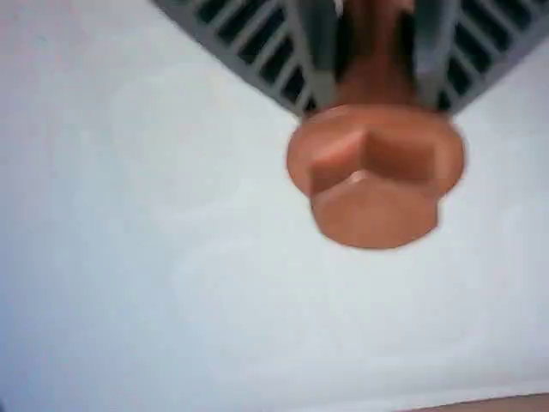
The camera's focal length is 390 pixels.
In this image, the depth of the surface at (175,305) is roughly 10in.
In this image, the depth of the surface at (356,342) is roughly 11in.
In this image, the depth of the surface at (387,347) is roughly 11in.
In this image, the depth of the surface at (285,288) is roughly 11in.
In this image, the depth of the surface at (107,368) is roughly 9in.
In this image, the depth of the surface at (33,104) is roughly 10in.
